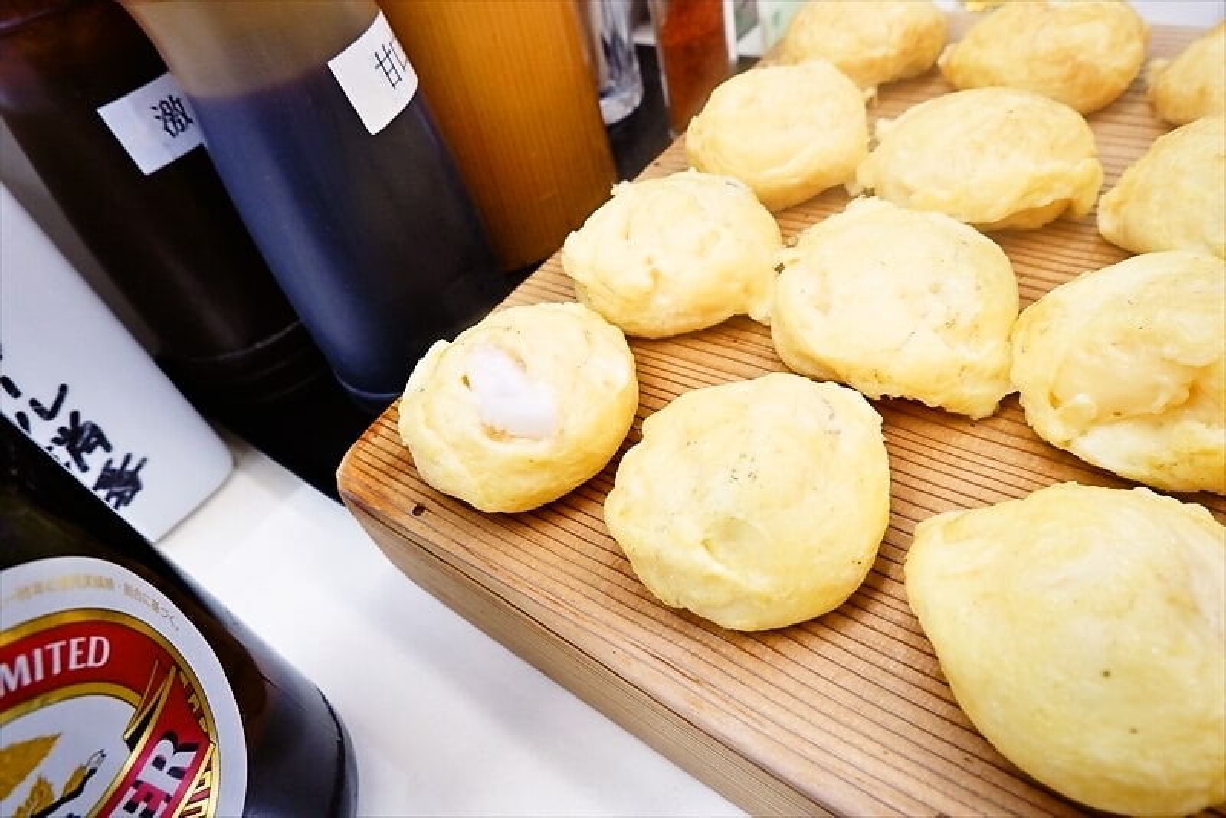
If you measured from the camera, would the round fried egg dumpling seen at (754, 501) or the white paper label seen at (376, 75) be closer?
The round fried egg dumpling.
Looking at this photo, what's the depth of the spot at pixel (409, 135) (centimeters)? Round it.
24 cm.
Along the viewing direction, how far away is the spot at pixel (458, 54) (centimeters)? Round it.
26 cm.
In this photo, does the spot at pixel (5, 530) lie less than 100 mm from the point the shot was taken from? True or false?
False.
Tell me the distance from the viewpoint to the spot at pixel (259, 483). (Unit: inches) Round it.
11 in.
